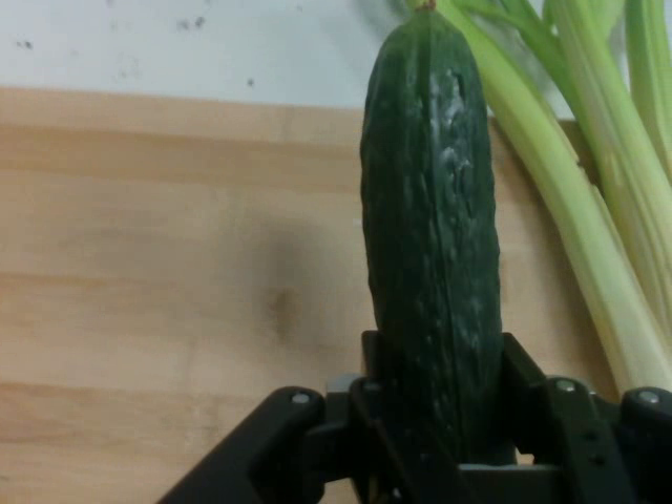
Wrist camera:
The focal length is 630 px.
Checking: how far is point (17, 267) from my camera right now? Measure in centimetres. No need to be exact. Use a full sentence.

The depth at point (17, 267) is 28 cm.

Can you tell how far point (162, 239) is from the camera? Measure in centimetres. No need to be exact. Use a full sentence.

From the lens, point (162, 239) is about 28 cm away.

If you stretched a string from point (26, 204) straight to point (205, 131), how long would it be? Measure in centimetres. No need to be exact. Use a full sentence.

Taking depth into account, point (26, 204) and point (205, 131) are 9 cm apart.

